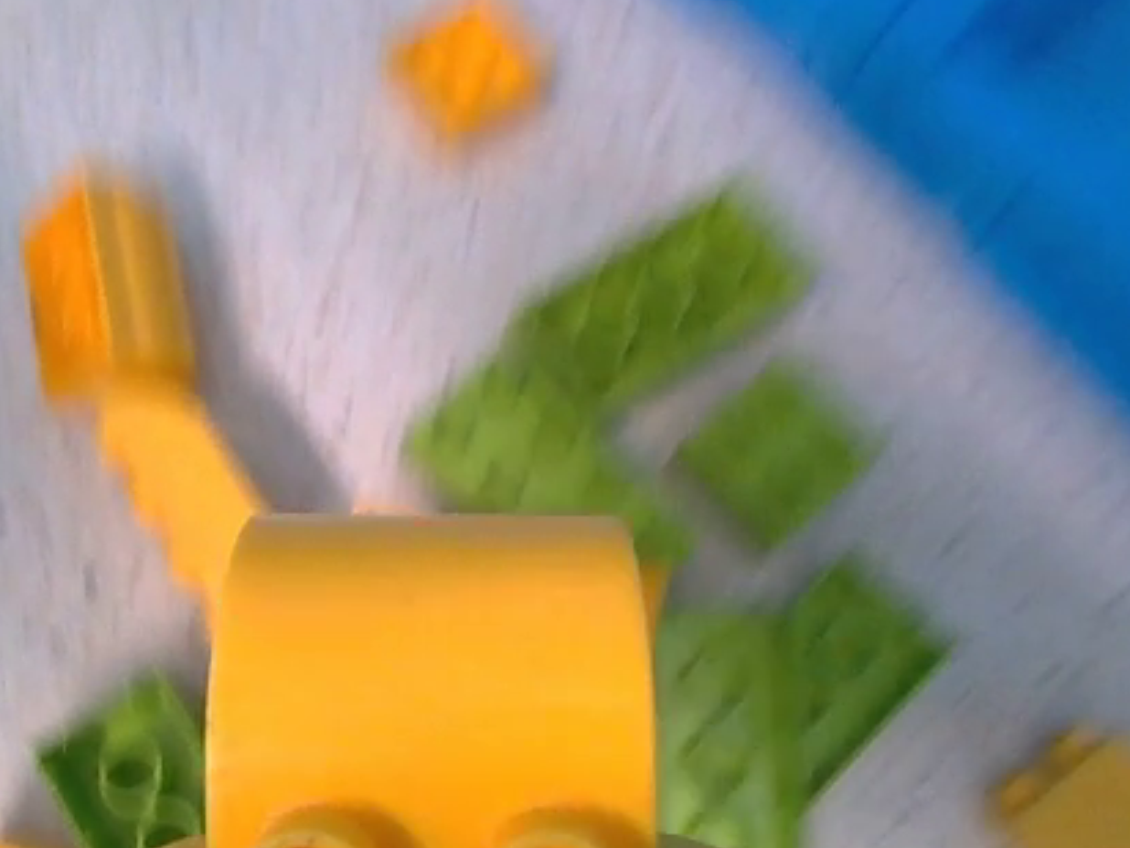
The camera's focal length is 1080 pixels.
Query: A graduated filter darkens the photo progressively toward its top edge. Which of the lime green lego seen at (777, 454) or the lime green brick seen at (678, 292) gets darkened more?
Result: the lime green brick
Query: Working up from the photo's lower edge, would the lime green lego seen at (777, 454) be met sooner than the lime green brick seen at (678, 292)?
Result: yes
